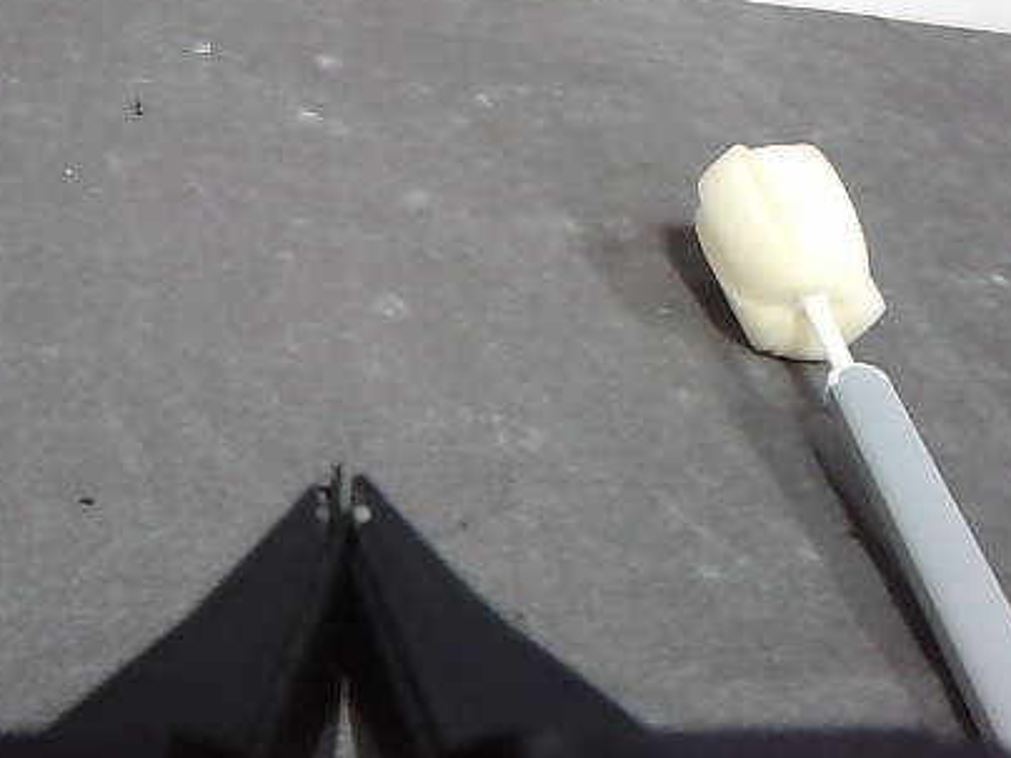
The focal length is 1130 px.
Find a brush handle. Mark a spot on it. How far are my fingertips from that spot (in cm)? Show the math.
Where the fingertips would meet: pixel (341, 514), depth ≈ 13.3 cm
Brush handle: pixel (999, 671), depth ≈ 27.2 cm
Forward = object depth - fingertip depth = 27.2 - 13.3 = 13.9 cm
Right of the fingertips ≈ 15.7 cm
Down from the fingertips ≈ 6.6 cm
Straight-line distance = √(forward² + right² + down²) = √(13.9² + 15.7² + 6.6²) = 22.0 cm
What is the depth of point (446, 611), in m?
0.10
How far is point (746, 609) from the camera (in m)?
0.30
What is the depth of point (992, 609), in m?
0.29
